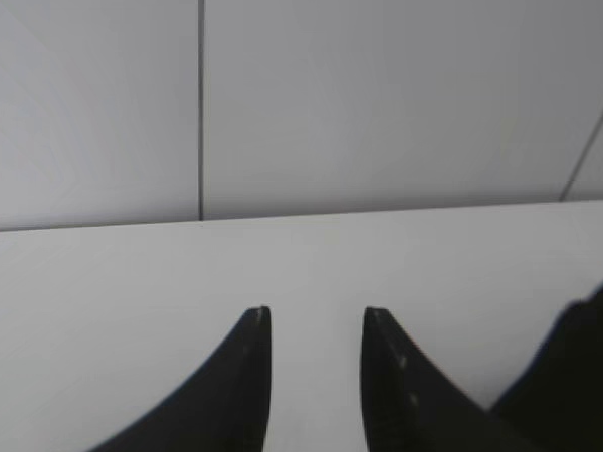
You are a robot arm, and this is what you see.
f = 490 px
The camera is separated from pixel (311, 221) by 44 centimeters.
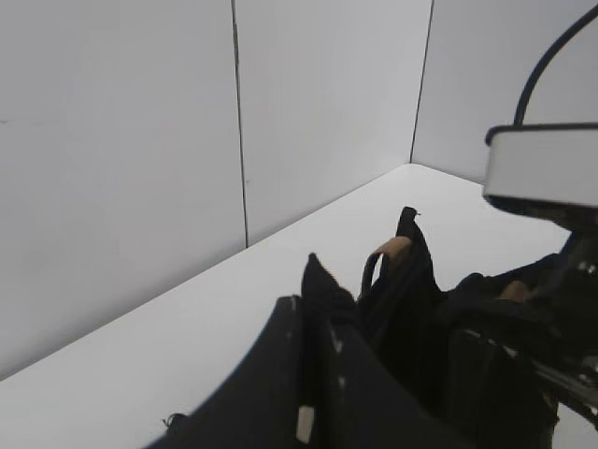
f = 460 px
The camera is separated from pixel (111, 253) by 48 centimeters.
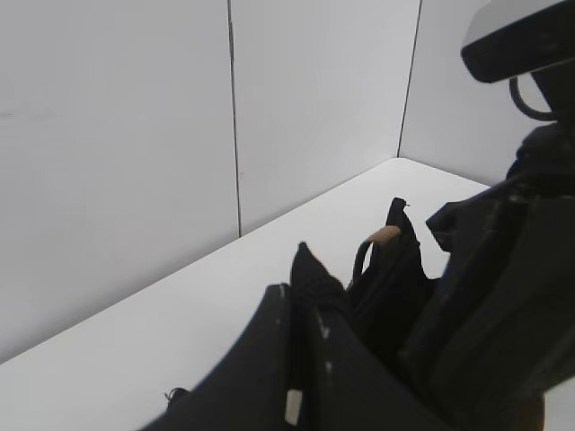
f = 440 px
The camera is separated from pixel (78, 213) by 44 centimeters.
